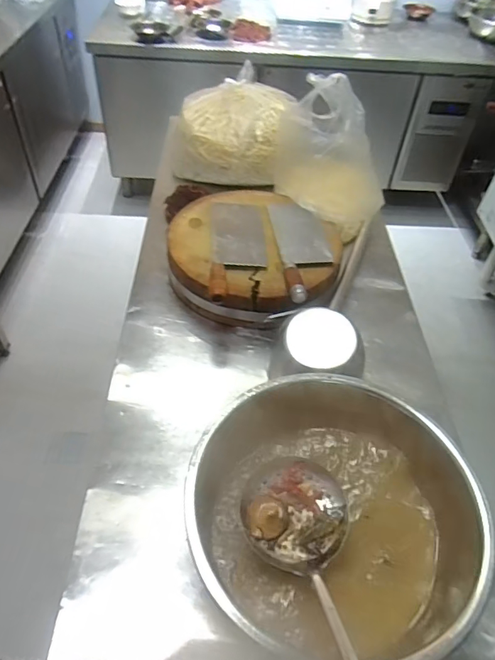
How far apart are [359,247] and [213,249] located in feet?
1.145

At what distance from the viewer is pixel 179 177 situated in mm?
1311

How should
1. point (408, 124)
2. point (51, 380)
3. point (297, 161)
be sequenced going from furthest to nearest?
point (408, 124) > point (51, 380) > point (297, 161)

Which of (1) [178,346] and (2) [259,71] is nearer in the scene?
(1) [178,346]

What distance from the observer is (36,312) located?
202.2 centimetres

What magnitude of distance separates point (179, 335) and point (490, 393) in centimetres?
149.3

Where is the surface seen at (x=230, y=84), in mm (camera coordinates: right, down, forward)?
(-43, -640, 1242)

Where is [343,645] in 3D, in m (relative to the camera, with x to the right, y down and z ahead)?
(0.091, 0.298, 0.450)

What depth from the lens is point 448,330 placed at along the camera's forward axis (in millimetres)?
2180

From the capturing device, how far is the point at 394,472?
2.222 feet

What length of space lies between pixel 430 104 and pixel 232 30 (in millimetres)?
1033

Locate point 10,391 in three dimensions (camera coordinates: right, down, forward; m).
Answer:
(-0.871, 0.225, 1.747)

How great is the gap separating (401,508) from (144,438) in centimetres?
39.8

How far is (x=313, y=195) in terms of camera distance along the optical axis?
43.24 inches

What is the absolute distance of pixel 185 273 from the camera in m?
0.926

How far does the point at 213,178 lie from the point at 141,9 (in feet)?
5.677

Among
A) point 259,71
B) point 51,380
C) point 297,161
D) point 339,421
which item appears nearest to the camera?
point 339,421

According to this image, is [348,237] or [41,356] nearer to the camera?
[348,237]

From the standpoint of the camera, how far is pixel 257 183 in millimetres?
1274

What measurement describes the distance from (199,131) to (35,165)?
137.2 centimetres

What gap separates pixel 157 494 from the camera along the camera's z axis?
70.5 cm

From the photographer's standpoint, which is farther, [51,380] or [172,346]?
[51,380]

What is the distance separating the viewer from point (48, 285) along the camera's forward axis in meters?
2.163
